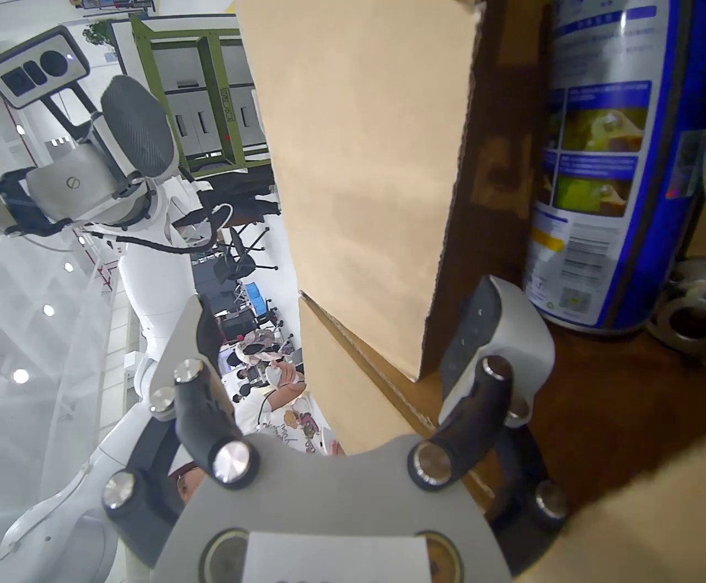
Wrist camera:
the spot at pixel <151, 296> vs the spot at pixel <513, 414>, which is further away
spot at pixel <151, 296>

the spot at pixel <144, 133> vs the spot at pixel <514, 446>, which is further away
spot at pixel <144, 133>

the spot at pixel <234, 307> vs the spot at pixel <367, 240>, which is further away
spot at pixel <234, 307>

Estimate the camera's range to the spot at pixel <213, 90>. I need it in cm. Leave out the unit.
133.2

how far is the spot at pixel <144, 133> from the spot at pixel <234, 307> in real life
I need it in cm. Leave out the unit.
443.9

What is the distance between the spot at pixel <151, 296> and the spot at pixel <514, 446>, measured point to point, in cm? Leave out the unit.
40.7

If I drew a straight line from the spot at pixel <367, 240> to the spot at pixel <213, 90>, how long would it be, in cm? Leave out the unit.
170.8

